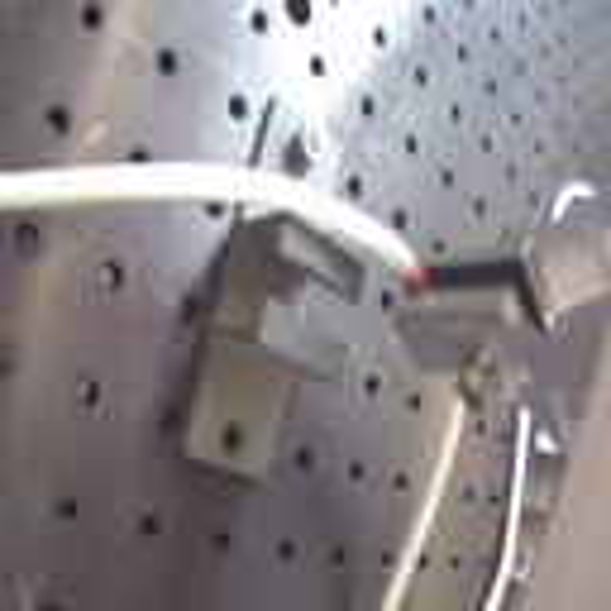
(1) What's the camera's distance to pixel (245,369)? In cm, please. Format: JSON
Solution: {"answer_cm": 15.0}
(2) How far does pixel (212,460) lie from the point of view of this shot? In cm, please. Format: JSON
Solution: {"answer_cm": 14.3}
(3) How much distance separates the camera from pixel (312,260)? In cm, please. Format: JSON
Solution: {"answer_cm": 13.3}
